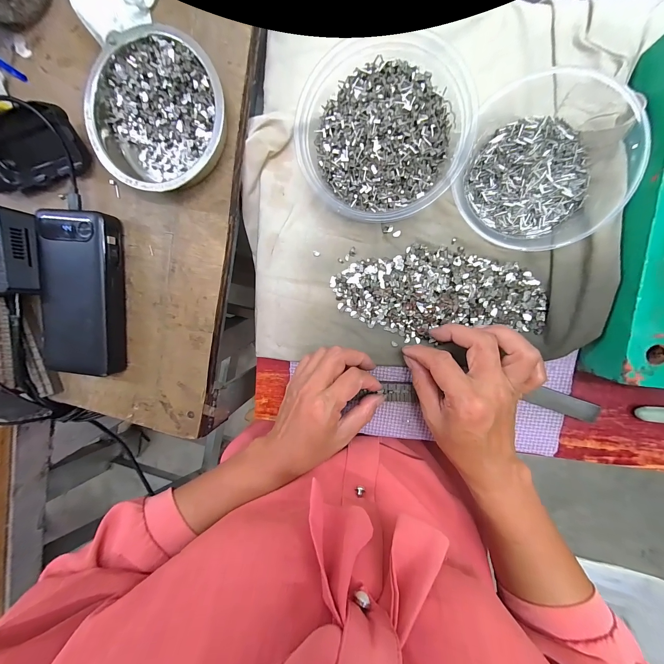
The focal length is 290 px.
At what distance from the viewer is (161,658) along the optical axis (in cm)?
13.3

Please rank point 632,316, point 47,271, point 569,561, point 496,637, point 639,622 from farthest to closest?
point 639,622
point 47,271
point 569,561
point 632,316
point 496,637

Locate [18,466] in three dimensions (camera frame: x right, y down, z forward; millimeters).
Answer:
(-447, 191, 406)

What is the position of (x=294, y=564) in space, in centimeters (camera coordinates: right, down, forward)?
(-2.3, 14.2, 17.5)

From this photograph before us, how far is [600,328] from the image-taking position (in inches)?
9.13

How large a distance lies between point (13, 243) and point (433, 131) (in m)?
0.372

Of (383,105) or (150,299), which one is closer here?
(383,105)

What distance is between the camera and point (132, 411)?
30.4cm

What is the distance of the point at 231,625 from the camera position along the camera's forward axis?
5.68 inches

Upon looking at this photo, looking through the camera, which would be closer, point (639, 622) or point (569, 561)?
point (569, 561)

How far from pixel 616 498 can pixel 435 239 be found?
1302 millimetres

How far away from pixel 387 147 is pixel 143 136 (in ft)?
0.719

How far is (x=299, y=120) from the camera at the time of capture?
223mm

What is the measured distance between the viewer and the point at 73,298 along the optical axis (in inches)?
10.35

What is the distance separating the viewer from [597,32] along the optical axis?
0.231m

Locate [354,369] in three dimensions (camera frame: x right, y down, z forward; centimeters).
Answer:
(1.9, 3.2, 24.7)

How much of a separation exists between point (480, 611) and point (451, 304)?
0.700ft

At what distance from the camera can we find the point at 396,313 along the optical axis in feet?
0.885

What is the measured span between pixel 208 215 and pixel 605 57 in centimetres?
35.5

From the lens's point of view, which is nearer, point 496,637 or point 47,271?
point 496,637

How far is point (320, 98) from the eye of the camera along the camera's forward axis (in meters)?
0.227

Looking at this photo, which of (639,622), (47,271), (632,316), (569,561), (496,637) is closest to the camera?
(496,637)

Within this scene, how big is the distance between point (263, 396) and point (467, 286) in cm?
23.5
